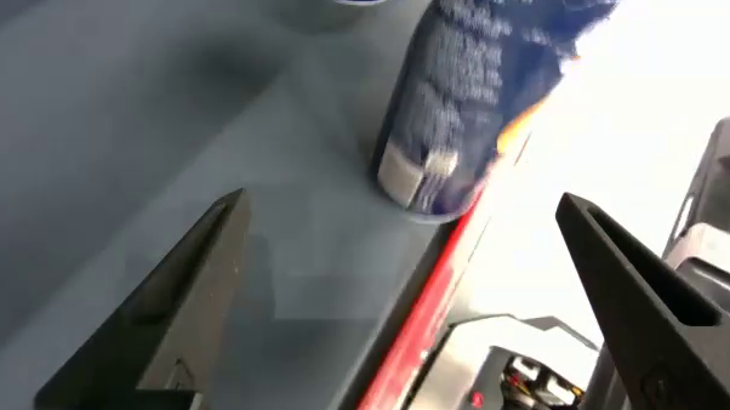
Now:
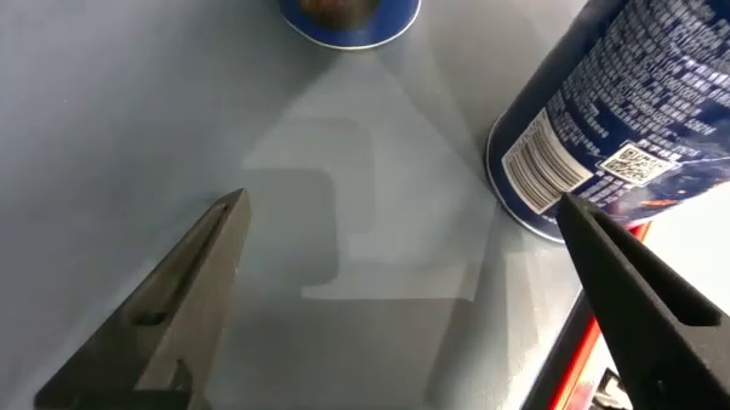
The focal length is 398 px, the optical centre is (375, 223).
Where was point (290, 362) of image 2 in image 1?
[242, 312]
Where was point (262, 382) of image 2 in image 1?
[223, 327]
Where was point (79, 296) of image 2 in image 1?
[88, 278]
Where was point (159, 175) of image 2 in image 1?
[143, 193]
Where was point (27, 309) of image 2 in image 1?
[49, 289]
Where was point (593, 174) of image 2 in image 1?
[423, 174]
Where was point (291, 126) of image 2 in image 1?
[239, 157]
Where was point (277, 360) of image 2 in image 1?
[233, 312]
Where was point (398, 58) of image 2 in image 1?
[315, 108]
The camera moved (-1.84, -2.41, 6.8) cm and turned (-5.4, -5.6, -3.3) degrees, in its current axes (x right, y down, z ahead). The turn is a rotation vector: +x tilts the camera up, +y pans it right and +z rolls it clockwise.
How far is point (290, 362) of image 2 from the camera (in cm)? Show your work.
Same point in image 1: (242, 312)
Lens distortion: small
With the camera's turn undone = (242, 312) rotated by (5.4, 5.6, 3.3) degrees = (282, 265)
Disparity in y = 265 - 362 = -97 px
Pixels from centre = 265 - 223 = 42 px
Depth = (focal length × move down - pixels from centre × move ahead) / disparity = (398 × (-2.41) - 42 × 6.8) / (-97) = (-959.18 - 285.6) / (-97) = -1244.78 / (-97) = 12.8 cm
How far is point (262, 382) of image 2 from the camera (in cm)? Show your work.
Same point in image 1: (223, 327)
Lens distortion: small
With the camera's turn undone = (223, 327) rotated by (5.4, 5.6, 3.3) degrees = (264, 278)
Disparity in y = 278 - 382 = -104 px
Pixels from centre = 278 - 223 = 55 px
Depth = (focal length × move down - pixels from centre × move ahead) / disparity = (398 × (-2.41) - 55 × 6.8) / (-104) = (-959.18 - 374) / (-104) = -1333.18 / (-104) = 12.8 cm
